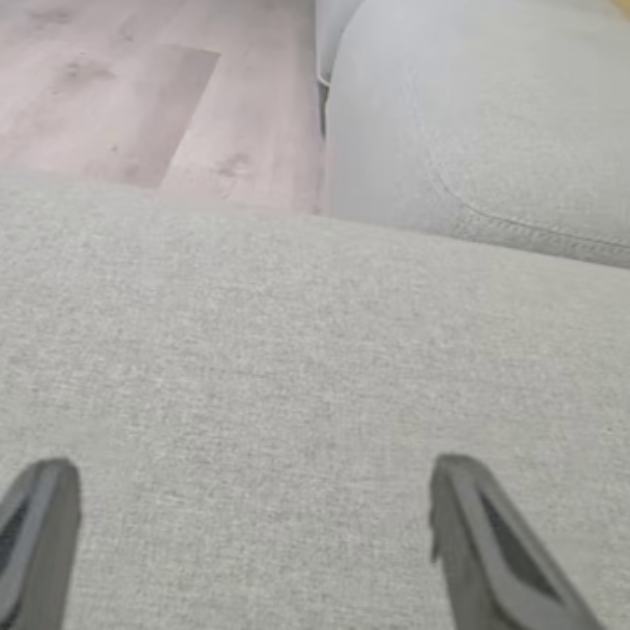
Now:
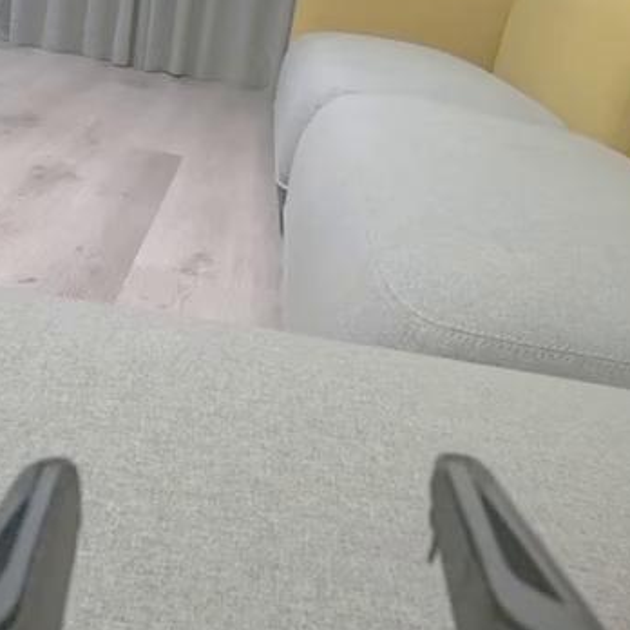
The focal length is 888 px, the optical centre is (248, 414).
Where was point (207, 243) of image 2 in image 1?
[245, 143]
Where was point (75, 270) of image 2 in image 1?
[110, 170]
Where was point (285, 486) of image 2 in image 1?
[339, 366]
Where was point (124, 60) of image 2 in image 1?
out of view
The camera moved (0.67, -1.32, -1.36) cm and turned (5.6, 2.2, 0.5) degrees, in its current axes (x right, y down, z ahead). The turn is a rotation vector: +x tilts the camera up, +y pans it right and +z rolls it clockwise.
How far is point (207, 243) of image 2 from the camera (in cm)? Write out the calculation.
Same point in image 1: (245, 143)
Lens distortion: small
Without the rotation = (245, 143) rotated by (-5.6, -2.2, -0.5) degrees = (209, 235)
Disparity in y = 235 - 243 = -8 px, too small to triangulate
Depth ≈ 175.8 cm
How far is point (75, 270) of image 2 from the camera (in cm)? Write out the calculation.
Same point in image 1: (110, 170)
Lens distortion: small
Without the rotation = (110, 170) rotated by (-5.6, -2.2, -0.5) degrees = (76, 261)
Disparity in y = 261 - 270 = -9 px, too small to triangulate
Depth ≈ 151.0 cm
